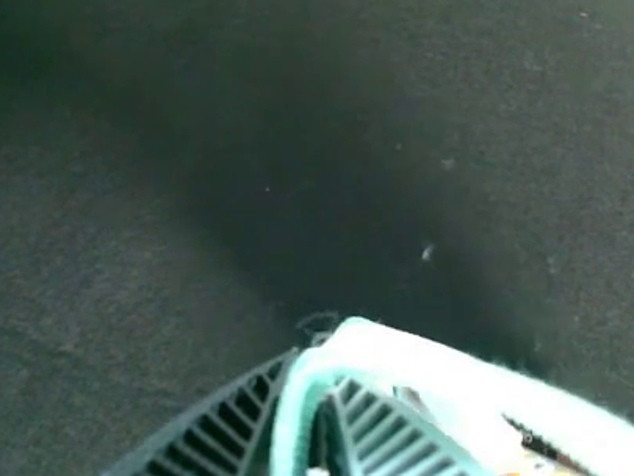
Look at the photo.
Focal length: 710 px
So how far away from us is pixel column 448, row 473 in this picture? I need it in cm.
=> 9.7 centimeters
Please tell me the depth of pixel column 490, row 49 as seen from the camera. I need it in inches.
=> 9.1 inches
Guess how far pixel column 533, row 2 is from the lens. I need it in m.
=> 0.233 meters
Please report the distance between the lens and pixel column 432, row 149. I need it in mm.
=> 233 millimeters
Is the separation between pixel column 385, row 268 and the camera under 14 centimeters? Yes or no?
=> No
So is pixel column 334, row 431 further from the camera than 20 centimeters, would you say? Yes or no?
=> No
